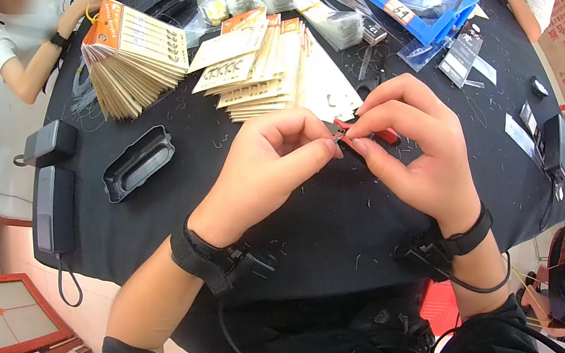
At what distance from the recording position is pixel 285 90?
0.784ft

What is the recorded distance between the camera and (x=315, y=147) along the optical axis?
172 millimetres

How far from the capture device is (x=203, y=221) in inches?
7.17

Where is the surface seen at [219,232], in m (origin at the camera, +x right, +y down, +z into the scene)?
(-0.049, 0.044, 0.180)

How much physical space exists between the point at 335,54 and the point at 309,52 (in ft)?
0.14

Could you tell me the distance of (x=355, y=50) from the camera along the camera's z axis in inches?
11.43

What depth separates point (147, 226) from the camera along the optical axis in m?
0.26

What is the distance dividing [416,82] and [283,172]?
0.12 m

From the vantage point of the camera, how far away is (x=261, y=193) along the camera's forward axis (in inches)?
6.85

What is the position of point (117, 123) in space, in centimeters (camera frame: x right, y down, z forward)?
(-23.7, -7.7, 28.6)

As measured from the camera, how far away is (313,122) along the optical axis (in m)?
0.19

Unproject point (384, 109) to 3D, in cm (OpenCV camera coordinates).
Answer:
(7.4, -4.8, 16.0)

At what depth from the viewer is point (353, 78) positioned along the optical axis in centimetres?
28.0

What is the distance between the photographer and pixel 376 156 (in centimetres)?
17.4
